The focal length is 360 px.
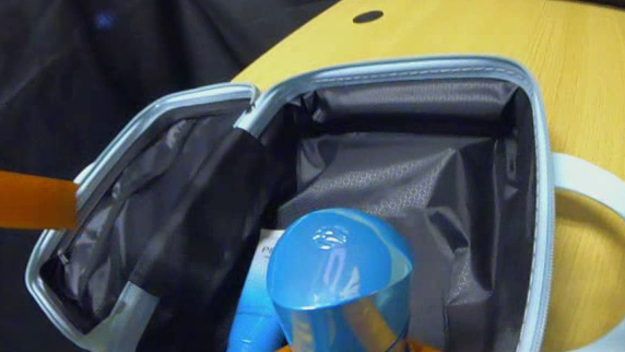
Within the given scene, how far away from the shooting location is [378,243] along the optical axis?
86mm

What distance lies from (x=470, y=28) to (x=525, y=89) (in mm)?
286

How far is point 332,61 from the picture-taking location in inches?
19.09

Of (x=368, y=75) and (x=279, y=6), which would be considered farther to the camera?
(x=279, y=6)

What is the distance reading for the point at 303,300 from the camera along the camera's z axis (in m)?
0.079

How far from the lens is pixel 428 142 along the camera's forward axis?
26.9 cm

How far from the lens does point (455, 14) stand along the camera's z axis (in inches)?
18.28

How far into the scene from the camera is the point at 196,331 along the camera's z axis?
0.228 m

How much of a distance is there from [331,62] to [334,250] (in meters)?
0.451

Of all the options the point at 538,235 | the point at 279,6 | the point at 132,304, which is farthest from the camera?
the point at 279,6

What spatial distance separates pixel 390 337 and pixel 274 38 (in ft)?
2.905

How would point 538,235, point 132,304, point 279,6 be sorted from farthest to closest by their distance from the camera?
point 279,6, point 132,304, point 538,235

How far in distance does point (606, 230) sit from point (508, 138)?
110 millimetres

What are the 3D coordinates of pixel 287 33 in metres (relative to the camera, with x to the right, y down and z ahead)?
(-0.071, -0.415, 0.827)

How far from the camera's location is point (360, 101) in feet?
0.992

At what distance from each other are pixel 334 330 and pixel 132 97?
38.08 inches

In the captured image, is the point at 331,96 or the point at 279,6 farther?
the point at 279,6

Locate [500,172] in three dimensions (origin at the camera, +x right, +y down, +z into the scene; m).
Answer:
(0.135, -0.005, 0.225)

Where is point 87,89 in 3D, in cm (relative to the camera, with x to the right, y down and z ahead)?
(-59.7, -26.4, 75.3)

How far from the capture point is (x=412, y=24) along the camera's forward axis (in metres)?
0.485

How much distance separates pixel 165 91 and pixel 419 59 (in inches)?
30.56

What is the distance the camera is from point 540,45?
0.342 metres

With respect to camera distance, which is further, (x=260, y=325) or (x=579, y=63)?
(x=579, y=63)
